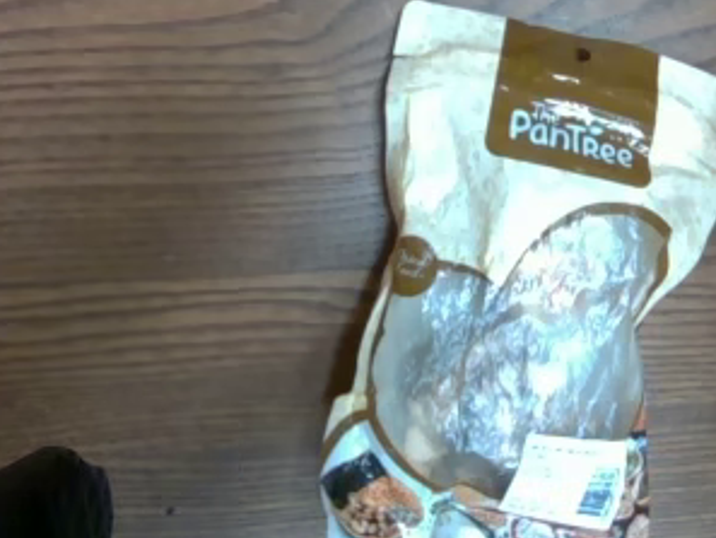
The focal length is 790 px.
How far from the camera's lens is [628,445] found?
0.312 meters

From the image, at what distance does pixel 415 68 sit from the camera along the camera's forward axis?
319mm

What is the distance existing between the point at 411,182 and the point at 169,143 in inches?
4.01

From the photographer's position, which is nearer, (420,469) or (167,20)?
(420,469)

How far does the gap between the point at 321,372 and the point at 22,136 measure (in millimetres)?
154

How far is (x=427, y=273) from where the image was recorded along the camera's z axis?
30.7 centimetres

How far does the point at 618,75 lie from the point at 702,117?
0.043 metres

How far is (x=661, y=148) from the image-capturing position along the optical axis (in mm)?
304

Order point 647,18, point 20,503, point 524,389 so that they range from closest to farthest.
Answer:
point 20,503
point 524,389
point 647,18

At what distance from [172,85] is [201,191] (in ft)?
0.148

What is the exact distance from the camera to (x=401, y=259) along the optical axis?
12.25 inches

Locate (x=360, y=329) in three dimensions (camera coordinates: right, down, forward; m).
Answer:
(0.002, 0.025, 0.342)

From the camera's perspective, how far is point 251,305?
341 millimetres

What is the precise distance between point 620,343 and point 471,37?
141 millimetres

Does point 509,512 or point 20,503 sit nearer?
point 20,503

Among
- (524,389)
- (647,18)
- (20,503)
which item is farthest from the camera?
(647,18)

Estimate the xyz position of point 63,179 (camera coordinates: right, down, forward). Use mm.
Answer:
(-117, -37, 336)

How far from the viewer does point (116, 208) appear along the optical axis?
13.27 inches

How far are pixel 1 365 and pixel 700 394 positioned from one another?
11.80 inches

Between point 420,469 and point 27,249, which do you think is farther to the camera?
point 27,249

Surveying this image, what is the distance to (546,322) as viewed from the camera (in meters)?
0.302

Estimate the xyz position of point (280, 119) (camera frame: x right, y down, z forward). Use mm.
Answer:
(-31, -63, 334)

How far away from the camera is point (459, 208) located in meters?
0.307
